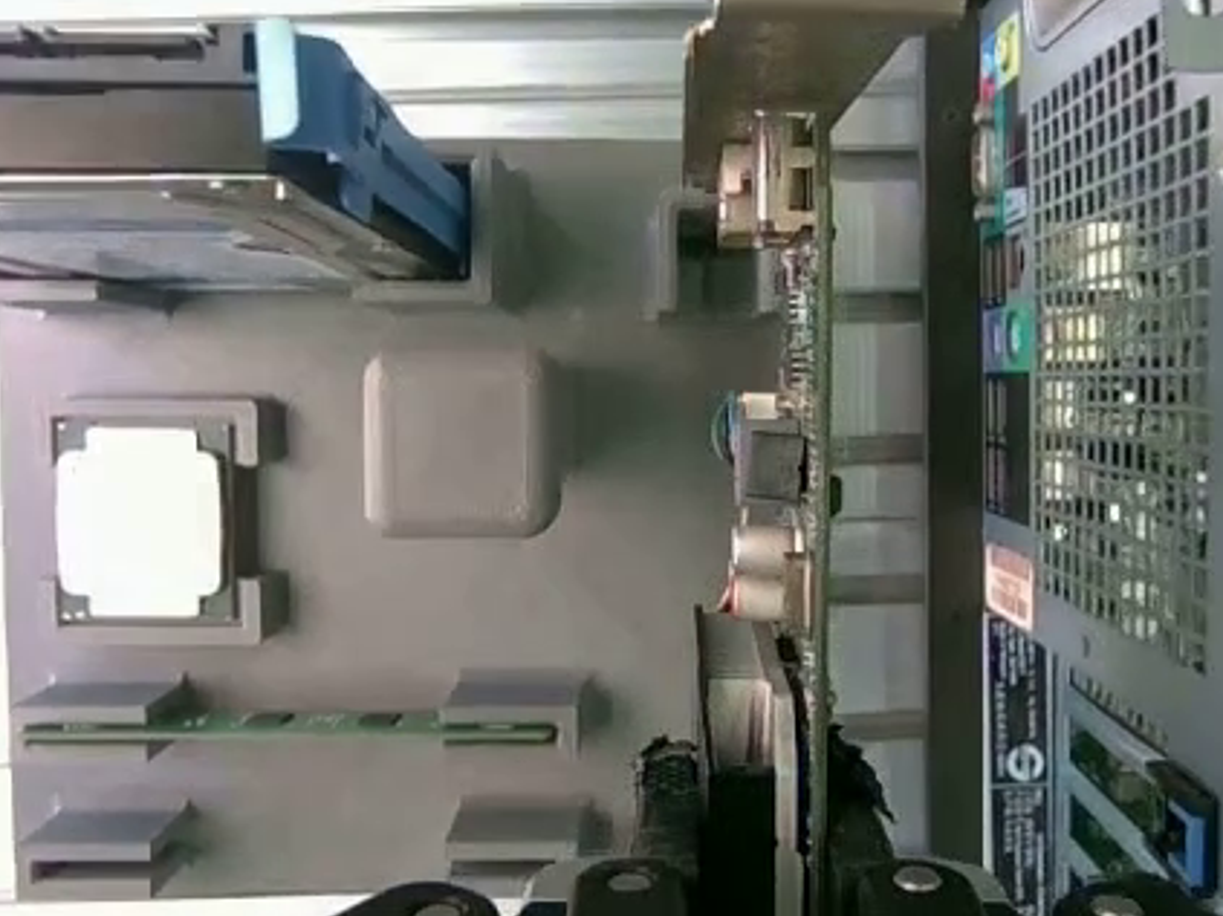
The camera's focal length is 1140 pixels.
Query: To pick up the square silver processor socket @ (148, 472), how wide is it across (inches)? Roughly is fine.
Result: 2
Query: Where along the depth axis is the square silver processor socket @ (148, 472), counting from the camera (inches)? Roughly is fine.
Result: 12
